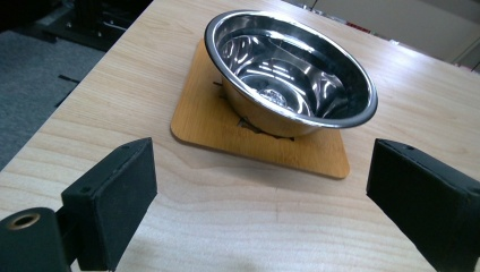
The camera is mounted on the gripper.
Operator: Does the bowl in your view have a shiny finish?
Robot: Yes, the bowl is shiny.
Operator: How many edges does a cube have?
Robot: Twelve edges.
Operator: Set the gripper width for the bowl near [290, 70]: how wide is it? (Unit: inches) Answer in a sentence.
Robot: That'd be about 4.7 inches.
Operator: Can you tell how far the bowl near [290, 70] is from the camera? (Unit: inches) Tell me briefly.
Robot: About 9.3 inches from the camera.
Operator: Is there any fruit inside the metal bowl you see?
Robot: No, the bowl has no fruit in it.
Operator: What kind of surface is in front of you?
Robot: A light wood-grain tabletop.
